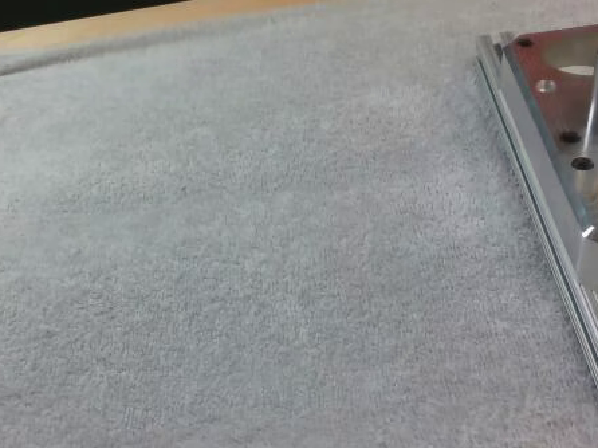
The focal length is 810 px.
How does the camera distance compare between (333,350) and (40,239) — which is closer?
(333,350)

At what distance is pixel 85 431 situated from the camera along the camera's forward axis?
0.394 m

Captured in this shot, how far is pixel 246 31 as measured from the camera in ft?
2.186

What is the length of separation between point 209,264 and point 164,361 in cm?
7.2

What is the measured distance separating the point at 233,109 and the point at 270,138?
48mm

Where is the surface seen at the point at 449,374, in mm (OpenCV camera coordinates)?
(73, 73, 396)

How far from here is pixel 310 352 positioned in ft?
1.363

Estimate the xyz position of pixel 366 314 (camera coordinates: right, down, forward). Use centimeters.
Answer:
(3.6, 4.8, 43.0)

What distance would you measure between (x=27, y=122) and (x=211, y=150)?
0.151 m

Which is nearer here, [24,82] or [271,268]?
[271,268]

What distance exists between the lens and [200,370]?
1.358 ft

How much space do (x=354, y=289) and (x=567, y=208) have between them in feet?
0.383

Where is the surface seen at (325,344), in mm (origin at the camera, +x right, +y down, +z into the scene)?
(14, 62, 418)

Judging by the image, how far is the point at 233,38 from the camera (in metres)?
0.661

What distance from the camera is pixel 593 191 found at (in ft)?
1.310

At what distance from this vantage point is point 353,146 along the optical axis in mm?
539

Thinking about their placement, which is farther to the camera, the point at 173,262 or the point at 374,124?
the point at 374,124

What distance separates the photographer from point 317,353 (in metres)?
0.414

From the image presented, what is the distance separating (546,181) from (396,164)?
11.2 cm

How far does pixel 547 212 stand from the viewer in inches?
17.10

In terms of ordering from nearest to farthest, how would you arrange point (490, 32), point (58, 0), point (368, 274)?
point (368, 274), point (490, 32), point (58, 0)

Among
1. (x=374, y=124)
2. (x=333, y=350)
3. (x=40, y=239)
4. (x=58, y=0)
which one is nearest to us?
(x=333, y=350)

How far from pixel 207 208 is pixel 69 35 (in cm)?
27.6
